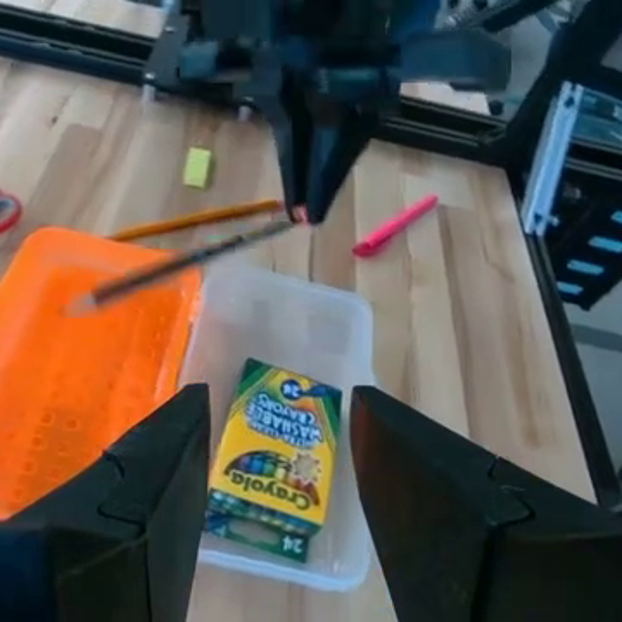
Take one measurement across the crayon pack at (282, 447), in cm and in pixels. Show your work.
Real size ≈ 11.4 cm
Edge pixels: (253, 544), (304, 377)
Size in pixels = √((304 − 253)² + (544 − 377)²) = 175 px
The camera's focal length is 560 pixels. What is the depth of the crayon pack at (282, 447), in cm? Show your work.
Distance from the camera = focal length × real size ÷ size in pixels = 560 × 11.4 ÷ 175 = 36.5 cm
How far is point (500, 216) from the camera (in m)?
0.598
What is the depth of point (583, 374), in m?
0.484
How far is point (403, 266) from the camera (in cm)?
52.5
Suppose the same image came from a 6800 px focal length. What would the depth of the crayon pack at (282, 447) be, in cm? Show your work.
Distance from the camera = focal length × real size ÷ size in pixels = 6800 × 11.4 ÷ 175 = 443.0 cm
